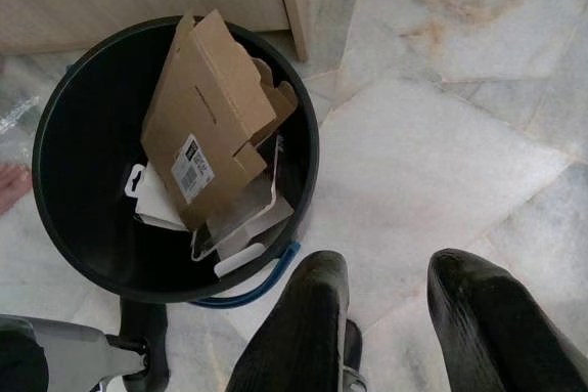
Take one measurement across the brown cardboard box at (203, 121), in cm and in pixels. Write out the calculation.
Actual size ~ 14.0 cm
Opposite edges: (159, 77), (257, 175)
Size in the image = sqrt((257 - 159)**2 + (175 - 77)**2) = 139 px
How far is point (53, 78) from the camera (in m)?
0.691
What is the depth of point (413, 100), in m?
0.659
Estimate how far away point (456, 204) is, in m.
0.649
